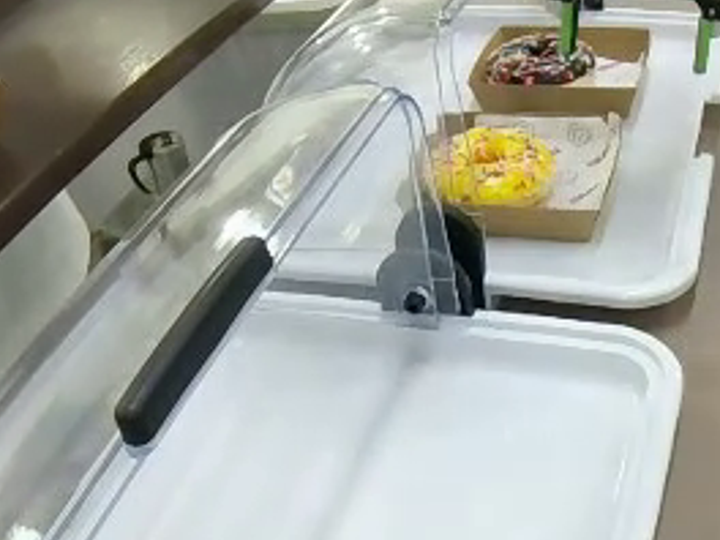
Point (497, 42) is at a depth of 0.87m.
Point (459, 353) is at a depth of 0.57m.
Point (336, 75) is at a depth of 0.50m.
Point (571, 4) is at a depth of 0.66m.
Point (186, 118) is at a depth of 1.70m.
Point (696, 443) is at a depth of 0.50m.
